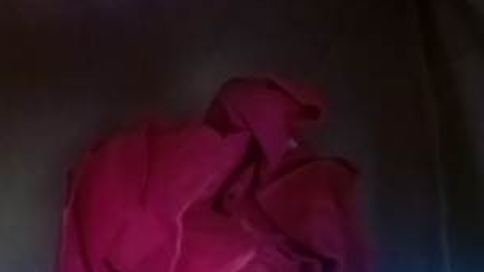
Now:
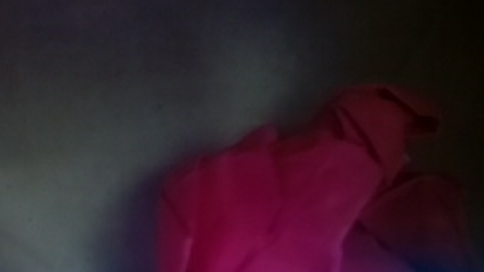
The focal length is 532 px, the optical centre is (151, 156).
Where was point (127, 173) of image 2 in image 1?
[67, 155]
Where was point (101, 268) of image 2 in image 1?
[41, 236]
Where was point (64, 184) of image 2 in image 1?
[13, 162]
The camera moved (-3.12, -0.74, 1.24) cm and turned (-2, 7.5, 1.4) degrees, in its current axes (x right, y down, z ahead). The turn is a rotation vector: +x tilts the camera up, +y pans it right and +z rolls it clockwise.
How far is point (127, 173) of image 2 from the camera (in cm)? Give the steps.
Same point in image 1: (67, 155)
Lens distortion: small
With the camera's turn undone = (67, 155) rotated by (2, -7.5, -1.4) degrees = (-7, 139)
Shift in x = -7 - 127 = -134 px
Pixels from centre = -7 - 151 = -158 px
Depth = (focal length * move right - pixels from centre * move ahead) / shift = (532 * (-3.12) - (-158) * 1.24) / (-134) = (-1659.84 - (-195.92)) / (-134) = -1463.92 / (-134) = 10.9 cm
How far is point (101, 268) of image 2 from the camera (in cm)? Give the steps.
Same point in image 1: (41, 236)
Lens distortion: small
With the camera's turn undone = (41, 236) rotated by (2, -7.5, -1.4) degrees = (-31, 223)
Shift in x = -31 - 101 = -132 px
Pixels from centre = -31 - 151 = -182 px
Depth = (focal length * move right - pixels from centre * move ahead) / shift = (532 * (-3.12) - (-182) * 1.24) / (-132) = (-1659.84 - (-225.68)) / (-132) = -1434.16 / (-132) = 10.9 cm
